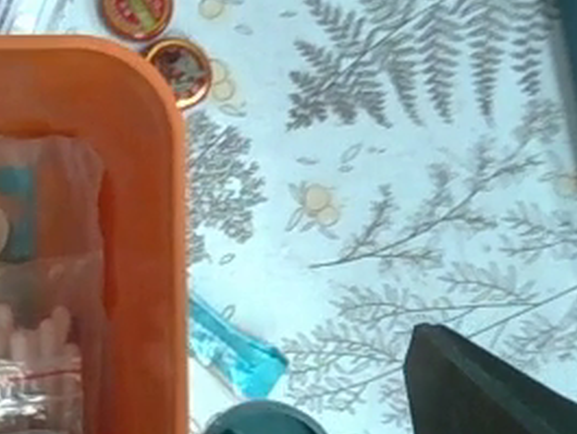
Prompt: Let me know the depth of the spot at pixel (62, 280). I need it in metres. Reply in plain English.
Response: The spot at pixel (62, 280) appears at a camera distance of 0.285 metres.

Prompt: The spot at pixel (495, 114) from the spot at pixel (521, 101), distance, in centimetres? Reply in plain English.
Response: Measured point to point, the spot at pixel (495, 114) and the spot at pixel (521, 101) are 1.3 centimetres apart.

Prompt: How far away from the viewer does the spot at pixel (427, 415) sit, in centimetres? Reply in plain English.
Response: Along the camera's viewing axis, the spot at pixel (427, 415) is 13.9 centimetres out.

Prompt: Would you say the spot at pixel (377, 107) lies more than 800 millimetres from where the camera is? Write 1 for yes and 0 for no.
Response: 0

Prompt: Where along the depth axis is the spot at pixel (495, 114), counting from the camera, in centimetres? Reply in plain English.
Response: The camera sees the spot at pixel (495, 114) at a depth of 37.6 centimetres.

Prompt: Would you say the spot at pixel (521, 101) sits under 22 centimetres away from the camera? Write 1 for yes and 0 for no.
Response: 0

